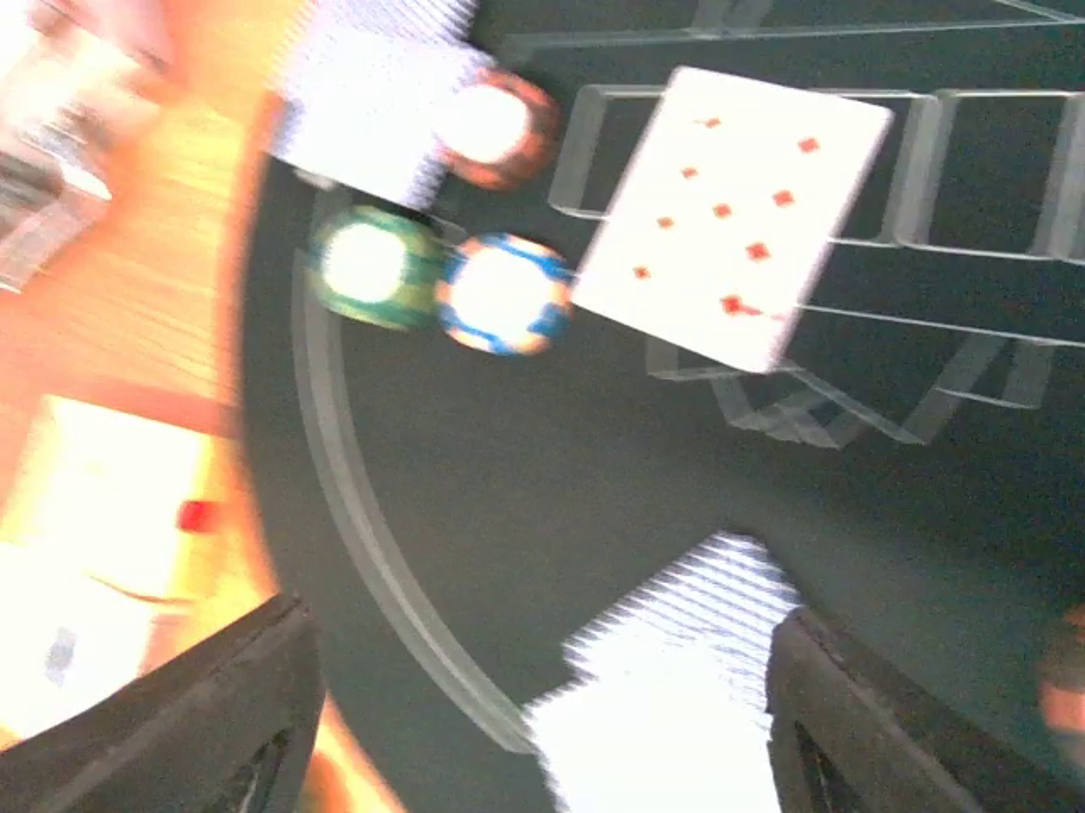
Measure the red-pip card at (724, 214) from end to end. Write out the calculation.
Actual size ≈ 8.7 cm
Edges: (667, 340), (784, 87)
Size in the image = √((784 − 667)² + (340 − 87)²) = 279 px
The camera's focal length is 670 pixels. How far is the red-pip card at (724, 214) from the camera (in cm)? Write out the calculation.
Distance from the camera = focal length × actual size / size in the image = 670 × 8.7 / 279 = 20.9 cm
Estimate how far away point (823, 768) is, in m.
0.080
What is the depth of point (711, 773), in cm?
17.8
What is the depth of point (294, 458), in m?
0.259
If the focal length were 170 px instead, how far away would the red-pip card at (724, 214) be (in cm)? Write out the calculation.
Distance from the camera = focal length × actual size / size in the image = 170 × 8.7 / 279 = 5.3 cm
